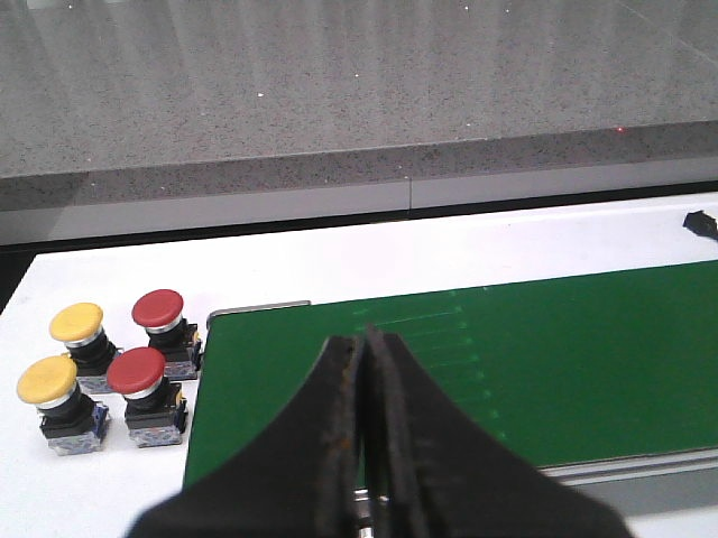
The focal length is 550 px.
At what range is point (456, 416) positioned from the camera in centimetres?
8.0

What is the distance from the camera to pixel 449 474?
0.064 metres

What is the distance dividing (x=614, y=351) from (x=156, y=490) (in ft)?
1.075

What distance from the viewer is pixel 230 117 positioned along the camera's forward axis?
2.052 ft

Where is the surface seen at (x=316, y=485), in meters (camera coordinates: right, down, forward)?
(-0.005, 0.026, 0.060)

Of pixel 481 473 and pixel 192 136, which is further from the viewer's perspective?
pixel 192 136

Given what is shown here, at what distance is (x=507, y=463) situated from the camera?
67mm

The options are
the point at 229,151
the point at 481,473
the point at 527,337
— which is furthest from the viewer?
the point at 229,151

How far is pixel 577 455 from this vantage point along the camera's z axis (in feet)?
1.033

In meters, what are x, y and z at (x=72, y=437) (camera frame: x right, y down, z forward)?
(-0.205, 0.138, 0.396)

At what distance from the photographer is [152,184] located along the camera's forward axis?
22.26 inches

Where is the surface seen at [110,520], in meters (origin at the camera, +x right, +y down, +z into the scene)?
(-0.167, 0.185, 0.371)

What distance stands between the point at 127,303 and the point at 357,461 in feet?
1.637

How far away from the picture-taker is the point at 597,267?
0.536 meters

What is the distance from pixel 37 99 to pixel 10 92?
0.059m

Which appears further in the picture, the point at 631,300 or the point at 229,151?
the point at 229,151

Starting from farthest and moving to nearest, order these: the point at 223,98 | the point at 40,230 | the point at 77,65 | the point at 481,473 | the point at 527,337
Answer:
the point at 77,65 → the point at 223,98 → the point at 40,230 → the point at 527,337 → the point at 481,473

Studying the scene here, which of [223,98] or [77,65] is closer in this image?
[223,98]

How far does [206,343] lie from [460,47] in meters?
0.551

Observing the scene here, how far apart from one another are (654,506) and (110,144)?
58.1cm

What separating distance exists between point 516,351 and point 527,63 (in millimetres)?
455

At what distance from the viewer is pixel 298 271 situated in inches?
21.97

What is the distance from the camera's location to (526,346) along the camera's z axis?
14.88 inches
